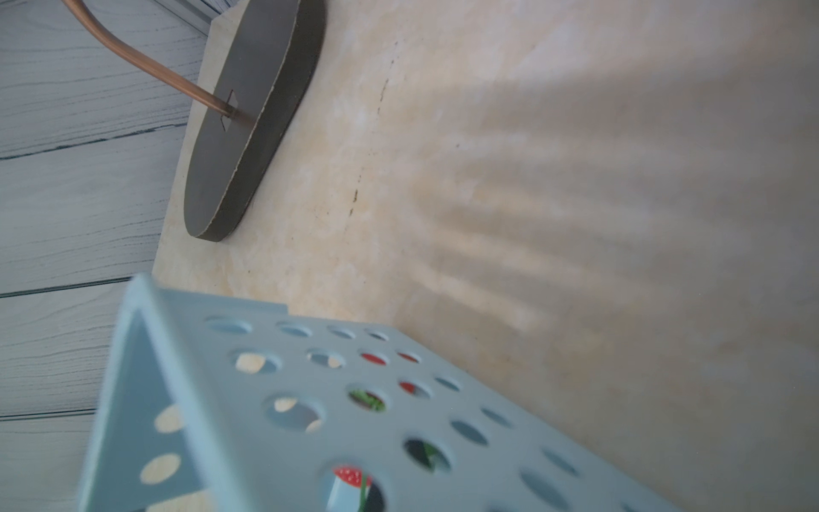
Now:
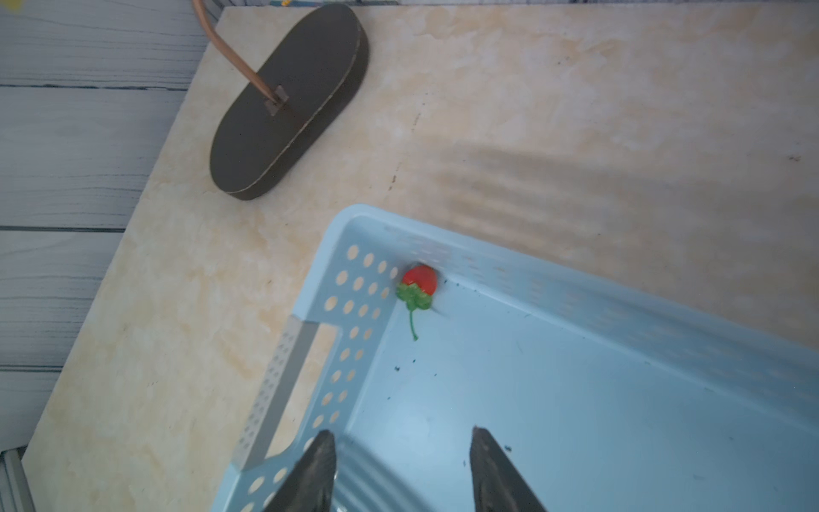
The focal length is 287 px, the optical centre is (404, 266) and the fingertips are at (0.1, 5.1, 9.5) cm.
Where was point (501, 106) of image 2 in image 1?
[521, 24]
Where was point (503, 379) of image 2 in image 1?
out of view
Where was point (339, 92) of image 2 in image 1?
[284, 80]
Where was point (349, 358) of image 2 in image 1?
out of view
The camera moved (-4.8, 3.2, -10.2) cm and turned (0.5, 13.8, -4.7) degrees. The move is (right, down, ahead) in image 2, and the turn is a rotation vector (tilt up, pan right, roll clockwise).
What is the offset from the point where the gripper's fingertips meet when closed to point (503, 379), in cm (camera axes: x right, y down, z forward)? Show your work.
In image 1: out of view, so can't triangulate
Depth ≈ 17.6 cm
Right of the camera ≈ 6.1 cm
Down from the camera ≈ 6.5 cm
From the fingertips = (right, down, depth) − fingertips = (6.1, 6.5, 17.6) − (0.1, 5.1, 9.5) = (6.0, 1.4, 8.1) cm
Between the fingers? no
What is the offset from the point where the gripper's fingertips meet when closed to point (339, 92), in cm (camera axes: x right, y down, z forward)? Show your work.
In image 1: (284, 80)
Lens distortion: small
With the camera's turn undone = (284, 80) rotated by (-0.5, -13.8, 4.7) degrees = (212, 45)
Parallax in x = 212 − 339 = -127 px
Pixels from centre = 212 − 404 = -192 px
Depth = (focal length × move right − pixels from centre × move ahead) / parallax = (287 × (-4.8) − (-192) × (-10.2)) / (-127) = (-1377.6 − 1958.4) / (-127) = -3336 / (-127) = 26.3 cm
Right of the camera ≈ -6.0 cm
Down from the camera ≈ -14.9 cm
From the fingertips = (right, down, depth) − fingertips = (-6.0, -14.9, 26.3) − (0.1, 5.1, 9.5) = (-6.1, -20.0, 16.8) cm
Between the fingers? no
